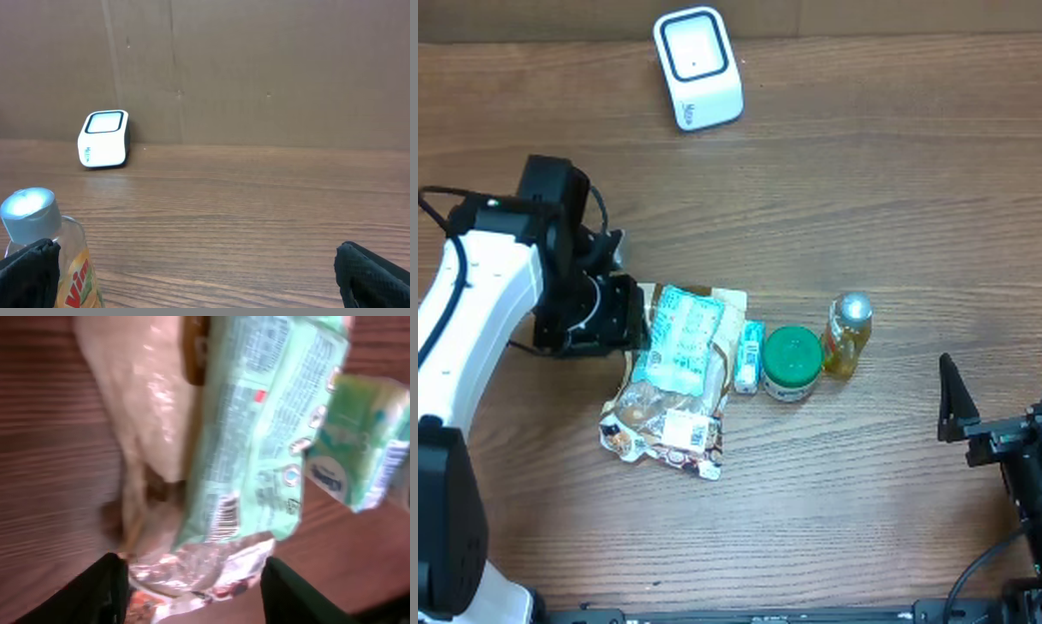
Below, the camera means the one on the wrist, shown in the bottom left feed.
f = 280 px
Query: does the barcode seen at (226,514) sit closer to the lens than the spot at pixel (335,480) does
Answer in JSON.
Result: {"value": true}
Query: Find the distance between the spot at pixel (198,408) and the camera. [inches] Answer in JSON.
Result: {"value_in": 5.4}
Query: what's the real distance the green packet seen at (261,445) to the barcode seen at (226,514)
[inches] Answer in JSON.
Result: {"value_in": 1.5}
